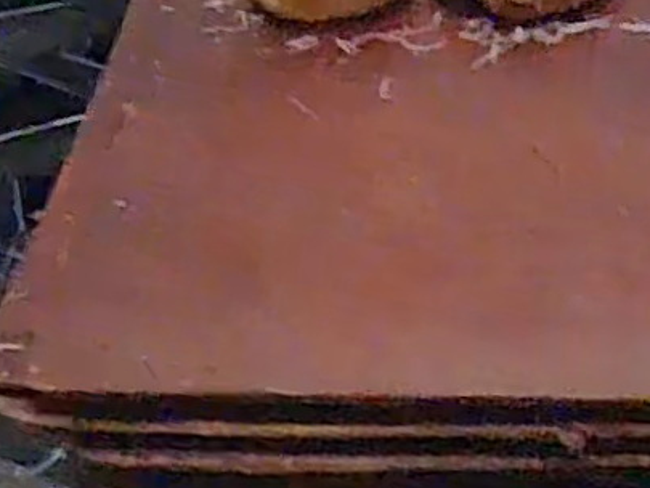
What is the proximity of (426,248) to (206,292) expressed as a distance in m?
0.087

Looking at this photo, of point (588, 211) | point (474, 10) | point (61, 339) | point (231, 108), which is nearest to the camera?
point (61, 339)

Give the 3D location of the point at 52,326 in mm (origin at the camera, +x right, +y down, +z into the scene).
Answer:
(-96, 29, 346)

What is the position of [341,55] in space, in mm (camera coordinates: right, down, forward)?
(8, -90, 464)

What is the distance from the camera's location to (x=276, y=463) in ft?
1.105

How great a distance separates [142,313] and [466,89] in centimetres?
18.4

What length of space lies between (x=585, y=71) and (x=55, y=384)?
0.271 metres

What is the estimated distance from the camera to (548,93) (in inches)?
17.11

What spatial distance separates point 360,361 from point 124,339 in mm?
84

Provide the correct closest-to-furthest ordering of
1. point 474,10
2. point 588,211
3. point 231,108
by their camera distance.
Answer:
point 588,211
point 231,108
point 474,10

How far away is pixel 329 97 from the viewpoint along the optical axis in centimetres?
43.7

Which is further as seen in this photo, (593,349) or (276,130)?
(276,130)

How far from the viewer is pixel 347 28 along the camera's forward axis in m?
0.484

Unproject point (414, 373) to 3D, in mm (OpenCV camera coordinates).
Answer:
(32, 46, 350)

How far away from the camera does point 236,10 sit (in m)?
0.503

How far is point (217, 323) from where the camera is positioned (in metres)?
0.358

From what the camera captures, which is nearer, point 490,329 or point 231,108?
point 490,329

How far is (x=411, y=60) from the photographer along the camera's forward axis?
457 millimetres

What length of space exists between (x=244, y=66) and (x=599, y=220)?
0.182m

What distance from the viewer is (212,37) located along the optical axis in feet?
1.587

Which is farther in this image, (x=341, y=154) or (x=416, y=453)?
(x=341, y=154)

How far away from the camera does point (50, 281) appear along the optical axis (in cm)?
36.0
